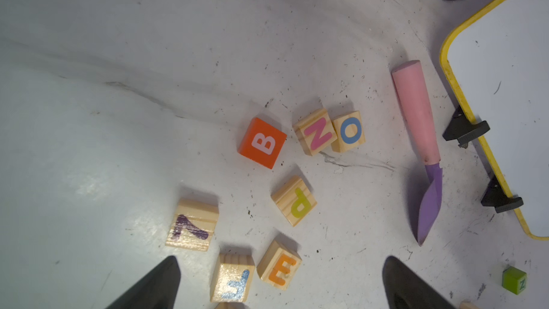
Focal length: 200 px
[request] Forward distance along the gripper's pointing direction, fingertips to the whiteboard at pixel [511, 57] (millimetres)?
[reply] 160 mm
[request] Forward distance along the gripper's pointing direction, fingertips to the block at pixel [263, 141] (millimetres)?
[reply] 84 mm
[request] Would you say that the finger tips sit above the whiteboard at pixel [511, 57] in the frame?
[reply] no
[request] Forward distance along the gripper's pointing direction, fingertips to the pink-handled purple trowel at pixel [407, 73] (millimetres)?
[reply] 149 mm
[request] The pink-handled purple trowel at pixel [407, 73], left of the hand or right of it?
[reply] right
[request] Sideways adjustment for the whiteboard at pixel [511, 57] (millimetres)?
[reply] 230 mm to the right
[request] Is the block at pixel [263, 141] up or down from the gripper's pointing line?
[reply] up
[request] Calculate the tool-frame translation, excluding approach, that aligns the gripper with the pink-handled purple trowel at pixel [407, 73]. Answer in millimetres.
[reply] 122 mm to the right / 64 mm up
